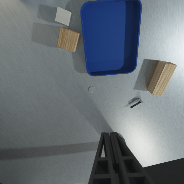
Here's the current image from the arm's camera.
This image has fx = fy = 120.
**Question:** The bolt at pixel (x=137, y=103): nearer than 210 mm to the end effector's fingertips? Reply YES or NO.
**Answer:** NO

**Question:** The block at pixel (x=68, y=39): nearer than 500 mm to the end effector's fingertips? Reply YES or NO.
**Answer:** YES

